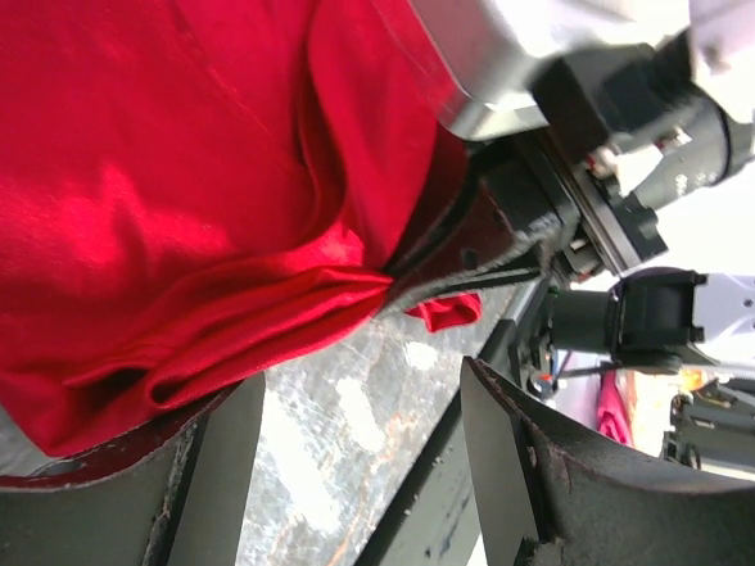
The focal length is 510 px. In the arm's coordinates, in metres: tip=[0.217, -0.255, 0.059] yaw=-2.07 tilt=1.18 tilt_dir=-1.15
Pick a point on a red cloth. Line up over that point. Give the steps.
Red cloth: pixel (186, 179)
Going straight down, the gripper lands at: (290, 365)
Gap right in the picture: about -0.021 m
Gap up in the picture: about 0.061 m
Picture right, in the arm's axes = (cos(yaw), sin(yaw)) = (cos(-2.07), sin(-2.07)) = (-0.479, -0.878)
Picture up, in the arm's axes = (-sin(yaw), cos(yaw)) = (0.878, -0.479)
Move = gap right * picture right + gap up * picture up = -0.021 * (-0.479, -0.878) + 0.061 * (0.878, -0.479) = (0.064, -0.011) m
New position = tip + move = (0.217, -0.255) + (0.064, -0.011) = (0.281, -0.266) m
Length of the move = sqrt(0.064^2 + (-0.011)^2) = 0.065 m
Already lined up (within 0.02 m)? 0.065 >= 0.02, so no
